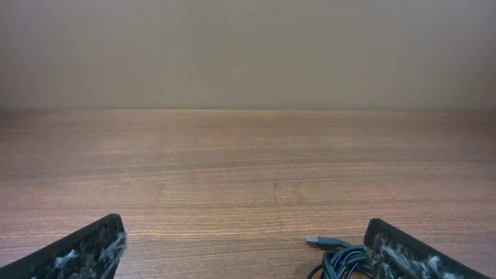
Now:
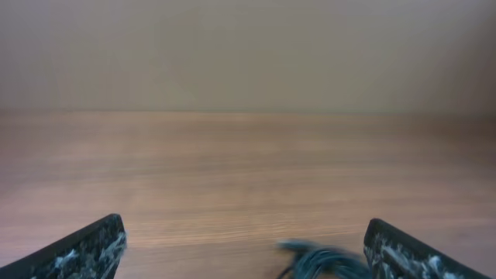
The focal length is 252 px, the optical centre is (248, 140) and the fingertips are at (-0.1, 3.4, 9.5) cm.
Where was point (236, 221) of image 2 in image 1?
[263, 217]
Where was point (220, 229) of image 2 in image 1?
[247, 226]
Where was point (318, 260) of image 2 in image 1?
[350, 260]
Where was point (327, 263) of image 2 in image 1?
[359, 263]
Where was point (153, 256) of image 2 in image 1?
[182, 250]
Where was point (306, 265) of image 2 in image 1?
[338, 265]
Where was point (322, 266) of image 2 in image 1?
[355, 266]
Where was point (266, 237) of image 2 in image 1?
[294, 235]
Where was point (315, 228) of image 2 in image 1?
[345, 227]
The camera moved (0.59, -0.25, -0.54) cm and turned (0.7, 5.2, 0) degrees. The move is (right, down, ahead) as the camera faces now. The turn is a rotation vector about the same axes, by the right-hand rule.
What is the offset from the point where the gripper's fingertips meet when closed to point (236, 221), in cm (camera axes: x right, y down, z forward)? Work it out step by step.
In image 1: (263, 217)
Lens distortion: small
With the camera's turn undone = (263, 217) rotated by (-0.7, -5.2, 0) degrees = (240, 220)
Disparity in x = 240 - 236 = 4 px, too small to triangulate
Depth by eye ≈ 32.7 cm
Right of the camera = (x - centre x) × depth / focal length = (236 - 248) × 32.7 / 252 = -1.6 cm
Down from the camera = (y - centre y) × depth / focal length = (221 - 140) × 32.7 / 252 = 10.5 cm
From the fingertips = (right, down, depth) - fingertips = (-1.6, 10.5, 32.7) - (-0.1, 3.4, 9.5) = (-1.5, 7.1, 23.2) cm
Would the fingertips close on that exact spot? no
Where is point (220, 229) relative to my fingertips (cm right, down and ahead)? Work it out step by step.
In image 1: (247, 226)
Lens distortion: small
With the camera's turn undone = (247, 226) rotated by (-0.7, -5.2, 0) degrees = (224, 230)
Disparity in x = 224 - 220 = 4 px, too small to triangulate
Depth by eye ≈ 31.3 cm
Right of the camera = (x - centre x) × depth / focal length = (220 - 248) × 31.3 / 252 = -3.5 cm
Down from the camera = (y - centre y) × depth / focal length = (229 - 140) × 31.3 / 252 = 11.1 cm
From the fingertips = (right, down, depth) - fingertips = (-3.5, 11.1, 31.3) - (-0.1, 3.4, 9.5) = (-3.4, 7.7, 21.8) cm
Would the fingertips close on that exact spot? no
